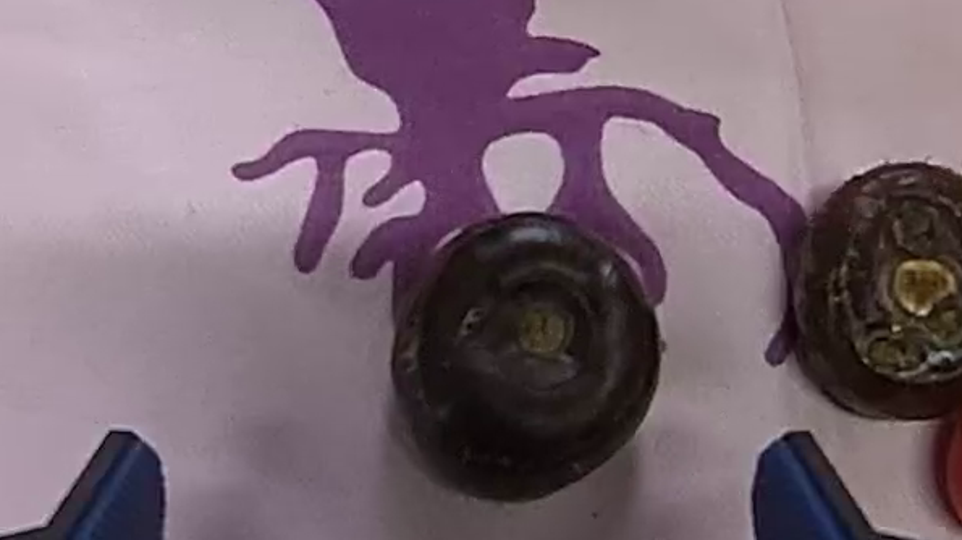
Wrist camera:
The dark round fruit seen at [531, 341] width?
Best guess: 4.0 centimetres.
